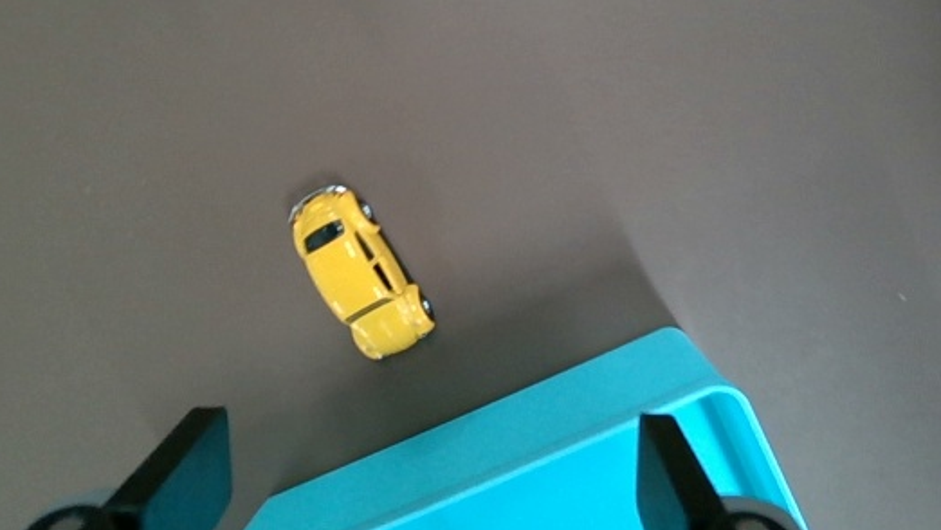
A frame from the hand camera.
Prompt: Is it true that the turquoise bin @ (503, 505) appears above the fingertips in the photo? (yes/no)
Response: No.

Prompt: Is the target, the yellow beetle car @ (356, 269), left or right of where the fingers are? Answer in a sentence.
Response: The lateral correction needed for the yellow beetle car @ (356, 269) is to the left.

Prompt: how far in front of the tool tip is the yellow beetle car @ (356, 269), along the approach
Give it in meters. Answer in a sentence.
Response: In the gripper's forward direction, the gap from the tips to the yellow beetle car @ (356, 269) measures 0.229 m.

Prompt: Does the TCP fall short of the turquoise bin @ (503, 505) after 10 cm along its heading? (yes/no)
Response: yes

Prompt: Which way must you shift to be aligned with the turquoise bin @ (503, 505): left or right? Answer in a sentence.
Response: Horizontally, the turquoise bin @ (503, 505) is offset from the gripper to the right.

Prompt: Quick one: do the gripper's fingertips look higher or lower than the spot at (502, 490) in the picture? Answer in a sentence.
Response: In the picture, the gripper's fingertips appear higher than the spot at (502, 490).

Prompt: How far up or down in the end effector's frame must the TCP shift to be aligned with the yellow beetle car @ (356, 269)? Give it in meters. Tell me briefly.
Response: You'd move 0.020 m down.

